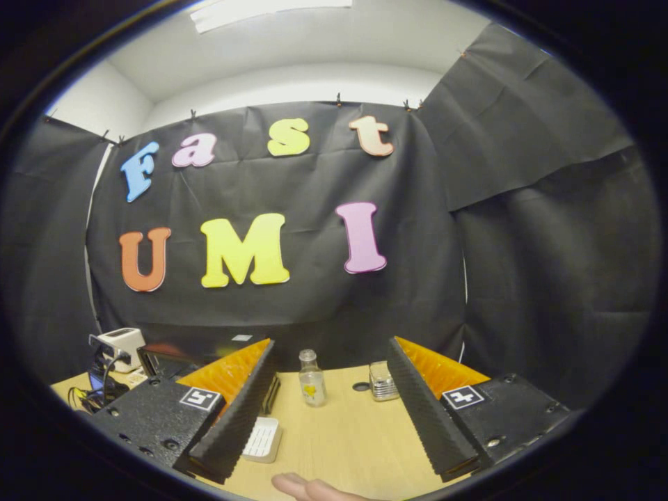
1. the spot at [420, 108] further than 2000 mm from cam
Nope
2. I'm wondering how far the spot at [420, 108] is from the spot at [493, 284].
1064 mm
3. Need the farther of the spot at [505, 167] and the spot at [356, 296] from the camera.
I think the spot at [356, 296].
